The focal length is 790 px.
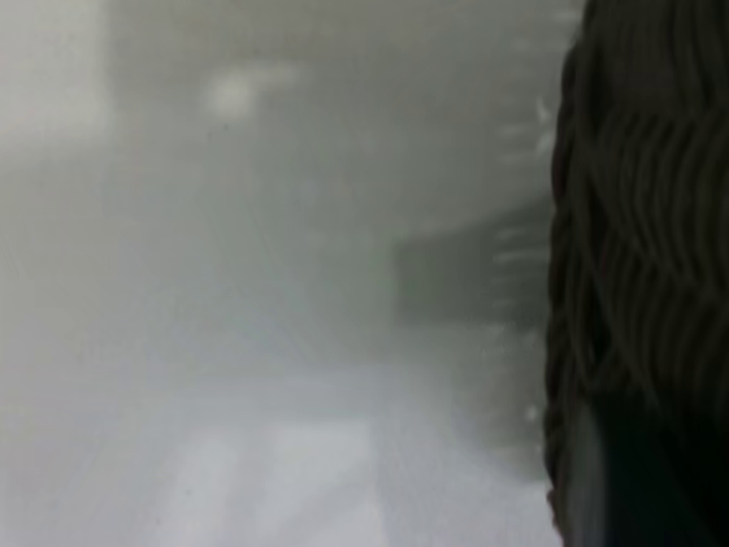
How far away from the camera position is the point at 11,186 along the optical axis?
154 mm

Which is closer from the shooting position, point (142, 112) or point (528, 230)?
point (142, 112)

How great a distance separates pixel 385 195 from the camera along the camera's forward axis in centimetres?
17.4

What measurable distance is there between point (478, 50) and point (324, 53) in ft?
0.109

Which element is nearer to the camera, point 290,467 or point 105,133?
point 105,133

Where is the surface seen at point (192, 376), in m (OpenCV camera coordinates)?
(-0.038, 0.023, 0.176)

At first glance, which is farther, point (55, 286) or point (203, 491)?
point (203, 491)

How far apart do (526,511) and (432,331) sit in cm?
6.1

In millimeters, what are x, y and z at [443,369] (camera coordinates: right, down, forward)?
(19, 23, 193)

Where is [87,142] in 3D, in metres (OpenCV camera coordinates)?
(-0.053, -0.025, 0.155)

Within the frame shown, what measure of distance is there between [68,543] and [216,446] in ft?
0.127

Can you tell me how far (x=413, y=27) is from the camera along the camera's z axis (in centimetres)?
16.4

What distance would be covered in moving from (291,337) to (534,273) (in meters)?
0.060

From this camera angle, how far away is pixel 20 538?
177mm

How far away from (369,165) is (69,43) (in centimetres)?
6.3

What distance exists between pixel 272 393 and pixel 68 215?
2.32 inches

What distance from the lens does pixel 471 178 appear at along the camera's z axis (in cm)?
17.8

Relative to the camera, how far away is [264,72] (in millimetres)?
159

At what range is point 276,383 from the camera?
0.182 m

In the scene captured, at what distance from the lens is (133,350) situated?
0.170m

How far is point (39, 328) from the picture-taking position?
16.4 cm
